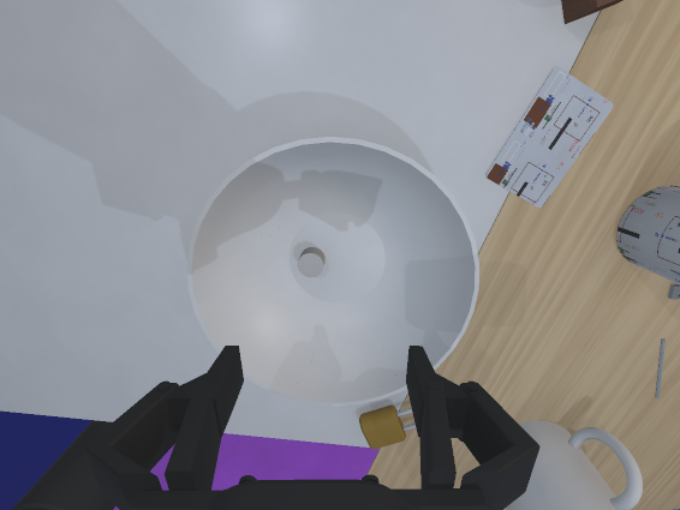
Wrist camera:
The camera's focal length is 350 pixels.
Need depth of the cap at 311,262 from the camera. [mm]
273 millimeters

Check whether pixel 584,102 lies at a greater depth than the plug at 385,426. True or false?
false

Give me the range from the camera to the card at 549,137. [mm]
254 millimeters

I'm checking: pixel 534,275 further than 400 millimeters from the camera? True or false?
false

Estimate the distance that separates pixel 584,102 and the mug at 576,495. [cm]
30 centimeters

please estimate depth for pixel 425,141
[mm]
260 millimeters

